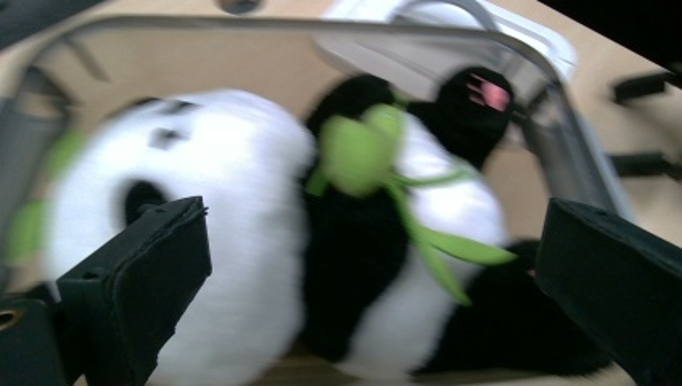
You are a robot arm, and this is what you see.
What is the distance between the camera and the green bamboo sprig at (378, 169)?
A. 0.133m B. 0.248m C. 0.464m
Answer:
A.
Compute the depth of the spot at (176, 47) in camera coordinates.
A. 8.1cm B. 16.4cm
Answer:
B.
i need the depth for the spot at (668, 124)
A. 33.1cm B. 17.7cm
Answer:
A.
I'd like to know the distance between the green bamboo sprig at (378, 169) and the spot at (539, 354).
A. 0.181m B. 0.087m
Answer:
B.
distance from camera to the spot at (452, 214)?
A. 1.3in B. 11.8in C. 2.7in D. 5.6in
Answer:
D.
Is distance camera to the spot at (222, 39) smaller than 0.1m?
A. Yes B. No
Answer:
B.
